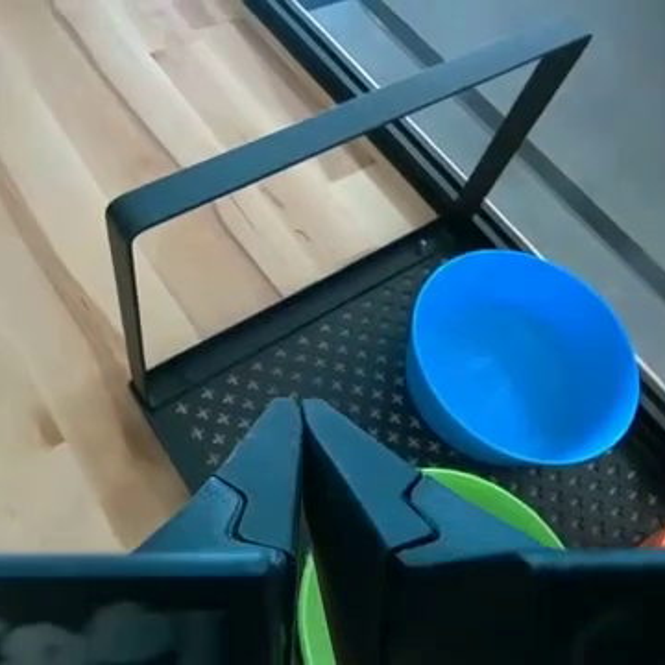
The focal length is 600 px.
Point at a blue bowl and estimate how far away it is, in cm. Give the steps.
Location: (523, 375)
Endpoints: (407, 358), (634, 358)
Apparent span = 634 − 407 = 227 px
True span ≈ 11.7 cm
Depth = focal length × true span ÷ apparent span = 600 × 11.7 ÷ 227 = 30.9 cm
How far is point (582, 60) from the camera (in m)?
1.894
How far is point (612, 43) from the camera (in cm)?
195.3
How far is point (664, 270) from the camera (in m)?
1.524
